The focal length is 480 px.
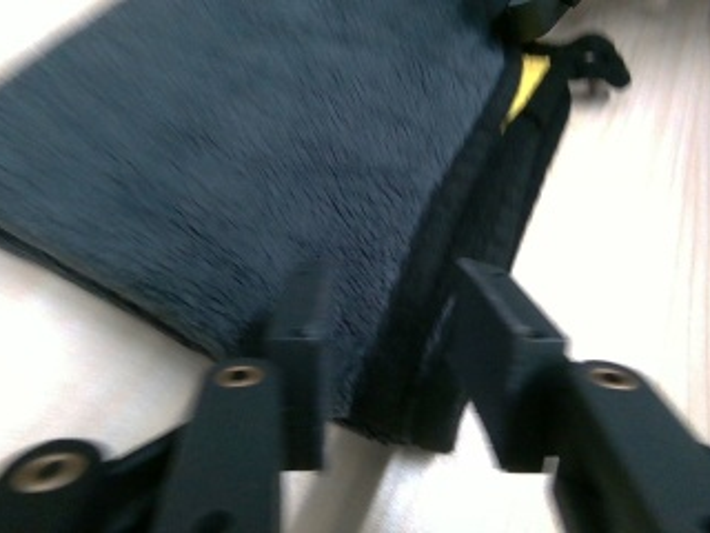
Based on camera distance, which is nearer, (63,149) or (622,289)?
(63,149)

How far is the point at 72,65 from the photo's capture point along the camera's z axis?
0.500 ft

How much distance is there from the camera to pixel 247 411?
6.2 centimetres

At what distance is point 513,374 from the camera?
0.073 meters

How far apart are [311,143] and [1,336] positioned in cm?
10.3

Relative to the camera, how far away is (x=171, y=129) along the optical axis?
5.77 inches

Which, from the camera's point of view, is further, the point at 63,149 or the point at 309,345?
the point at 63,149

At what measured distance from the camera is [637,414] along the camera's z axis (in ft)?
0.203

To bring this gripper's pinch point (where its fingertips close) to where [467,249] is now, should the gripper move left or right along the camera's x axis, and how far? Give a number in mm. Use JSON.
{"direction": "right", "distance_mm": 24}

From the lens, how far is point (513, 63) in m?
0.200

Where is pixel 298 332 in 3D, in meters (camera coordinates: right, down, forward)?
(-0.009, 0.010, 0.074)

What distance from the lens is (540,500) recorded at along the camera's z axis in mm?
114

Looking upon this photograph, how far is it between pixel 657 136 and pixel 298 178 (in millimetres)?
168

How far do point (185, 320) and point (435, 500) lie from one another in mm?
75

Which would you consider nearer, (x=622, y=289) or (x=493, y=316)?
(x=493, y=316)

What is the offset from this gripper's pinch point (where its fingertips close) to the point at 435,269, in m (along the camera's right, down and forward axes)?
(0.013, -0.006, 0.022)

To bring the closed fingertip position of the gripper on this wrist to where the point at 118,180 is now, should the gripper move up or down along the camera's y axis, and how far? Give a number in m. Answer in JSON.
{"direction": "up", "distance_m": 0.029}

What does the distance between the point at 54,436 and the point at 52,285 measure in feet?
0.116

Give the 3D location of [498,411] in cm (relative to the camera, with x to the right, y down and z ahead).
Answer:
(2.3, 2.3, 7.6)

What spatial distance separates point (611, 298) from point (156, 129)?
0.156 metres

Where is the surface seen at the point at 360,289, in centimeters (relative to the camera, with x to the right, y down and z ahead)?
(0.1, 0.6, 12.3)

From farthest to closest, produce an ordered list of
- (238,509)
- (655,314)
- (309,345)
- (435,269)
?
(655,314), (435,269), (309,345), (238,509)

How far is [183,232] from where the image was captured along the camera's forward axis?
11.7 centimetres

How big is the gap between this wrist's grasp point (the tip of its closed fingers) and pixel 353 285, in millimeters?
15

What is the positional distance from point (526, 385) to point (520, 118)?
142 mm

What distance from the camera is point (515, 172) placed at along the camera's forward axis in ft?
0.565

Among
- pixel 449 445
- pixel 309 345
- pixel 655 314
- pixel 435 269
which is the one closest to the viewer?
pixel 309 345
